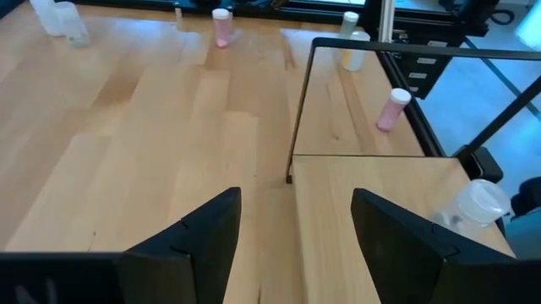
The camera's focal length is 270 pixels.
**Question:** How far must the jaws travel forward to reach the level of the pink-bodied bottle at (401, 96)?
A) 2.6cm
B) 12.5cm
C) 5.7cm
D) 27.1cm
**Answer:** D

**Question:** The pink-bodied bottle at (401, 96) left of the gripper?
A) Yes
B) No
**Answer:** B

